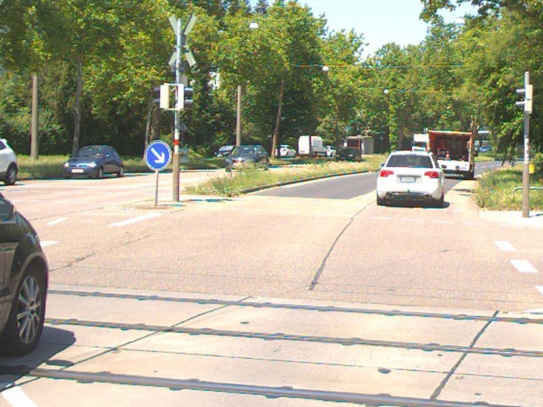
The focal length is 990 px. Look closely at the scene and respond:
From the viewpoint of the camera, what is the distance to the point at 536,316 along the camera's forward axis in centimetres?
908

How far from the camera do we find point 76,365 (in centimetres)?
724

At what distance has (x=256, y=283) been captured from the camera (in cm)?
1110

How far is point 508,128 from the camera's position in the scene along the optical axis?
5138 centimetres

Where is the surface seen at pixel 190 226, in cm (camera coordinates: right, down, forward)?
(-143, 38, 1824)

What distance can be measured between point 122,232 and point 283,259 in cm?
430

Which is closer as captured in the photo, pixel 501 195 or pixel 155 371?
pixel 155 371

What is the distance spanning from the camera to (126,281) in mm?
11353

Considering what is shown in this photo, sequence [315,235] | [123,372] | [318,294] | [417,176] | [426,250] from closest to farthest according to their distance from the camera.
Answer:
[123,372], [318,294], [426,250], [315,235], [417,176]

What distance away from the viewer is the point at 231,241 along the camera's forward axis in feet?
51.4

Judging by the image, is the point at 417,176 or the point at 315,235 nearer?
the point at 315,235

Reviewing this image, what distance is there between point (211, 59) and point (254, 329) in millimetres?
60104

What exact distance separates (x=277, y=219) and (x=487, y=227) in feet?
14.0

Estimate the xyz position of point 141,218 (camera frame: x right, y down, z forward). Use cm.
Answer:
(-250, 27, 1976)

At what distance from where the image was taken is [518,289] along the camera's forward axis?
421 inches

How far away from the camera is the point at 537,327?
27.7 ft

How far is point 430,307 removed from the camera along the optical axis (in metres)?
9.55

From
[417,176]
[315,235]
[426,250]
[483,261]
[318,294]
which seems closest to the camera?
[318,294]

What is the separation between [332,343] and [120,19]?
45.4m

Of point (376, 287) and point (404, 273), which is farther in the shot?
point (404, 273)

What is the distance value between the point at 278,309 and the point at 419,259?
474cm

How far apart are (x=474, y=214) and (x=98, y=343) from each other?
16632 mm

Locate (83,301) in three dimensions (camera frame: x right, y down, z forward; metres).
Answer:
(-1.80, 0.90, 10.03)
